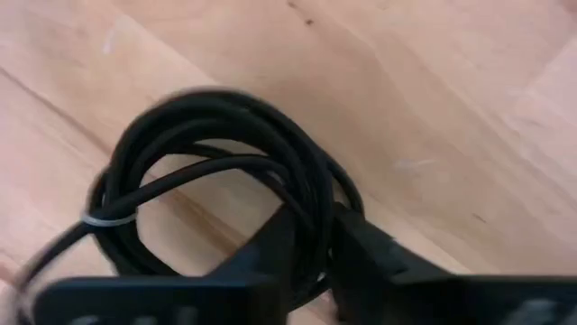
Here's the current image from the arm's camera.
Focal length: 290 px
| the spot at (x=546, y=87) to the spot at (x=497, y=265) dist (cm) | 5.9 |
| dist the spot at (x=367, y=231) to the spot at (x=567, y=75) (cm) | 7.2 |
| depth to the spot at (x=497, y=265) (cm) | 9.9 |
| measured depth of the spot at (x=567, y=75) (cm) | 8.3 |
